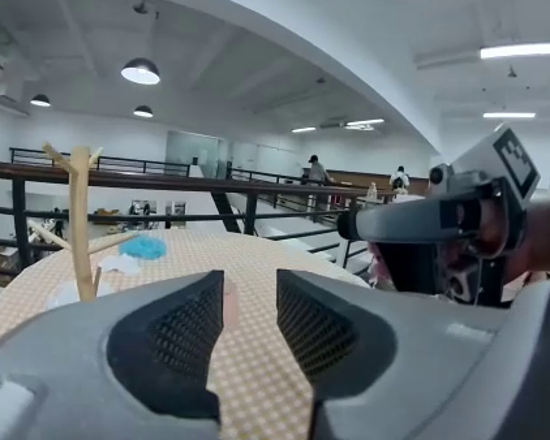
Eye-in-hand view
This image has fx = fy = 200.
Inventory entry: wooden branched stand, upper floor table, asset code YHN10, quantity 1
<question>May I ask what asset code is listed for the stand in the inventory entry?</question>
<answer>YHN10</answer>
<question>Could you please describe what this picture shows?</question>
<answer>Two gripper jaws reach over a table with a branched wooden stand and a crumpled blue item, beside a railing in a large indoor space with people in the background.</answer>
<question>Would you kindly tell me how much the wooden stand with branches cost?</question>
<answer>The photo can't show its price</answer>
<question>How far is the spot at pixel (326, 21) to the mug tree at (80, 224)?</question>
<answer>2.23 m.</answer>
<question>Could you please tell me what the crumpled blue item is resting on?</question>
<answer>The checkered tabletop</answer>
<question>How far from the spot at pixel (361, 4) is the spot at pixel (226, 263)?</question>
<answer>3.29 m.</answer>
